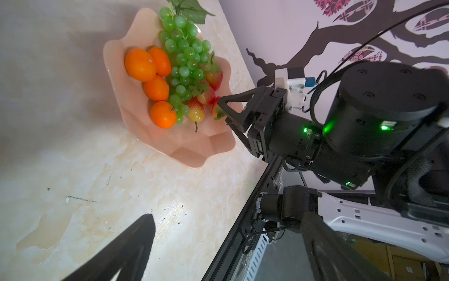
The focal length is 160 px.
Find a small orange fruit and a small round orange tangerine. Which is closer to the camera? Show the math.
Small orange fruit: pixel (139, 61), depth ≈ 21.7 cm
Small round orange tangerine: pixel (156, 89), depth ≈ 25.3 cm
Compare the depths: 21.7 < 25.3
Answer: small orange fruit
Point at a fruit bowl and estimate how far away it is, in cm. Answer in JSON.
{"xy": [189, 146], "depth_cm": 28.3}
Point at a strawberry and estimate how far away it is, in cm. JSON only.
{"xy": [197, 114], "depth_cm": 30.3}
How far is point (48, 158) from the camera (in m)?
0.18
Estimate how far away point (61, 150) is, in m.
0.19
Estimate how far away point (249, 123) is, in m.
0.21
